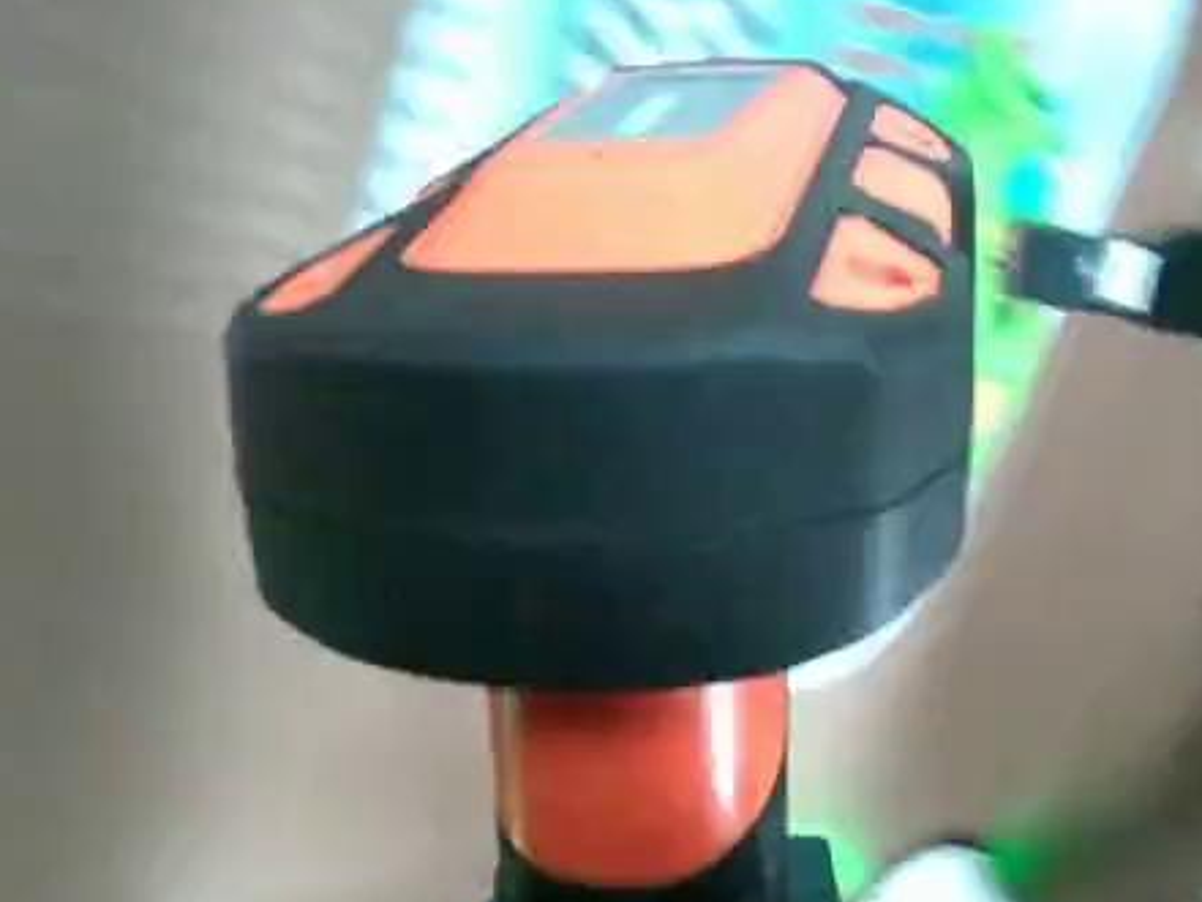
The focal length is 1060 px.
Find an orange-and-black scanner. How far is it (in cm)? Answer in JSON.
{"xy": [603, 431], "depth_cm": 7.6}
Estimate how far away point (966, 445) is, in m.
0.094
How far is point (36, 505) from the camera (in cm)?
42.8
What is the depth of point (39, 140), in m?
0.372
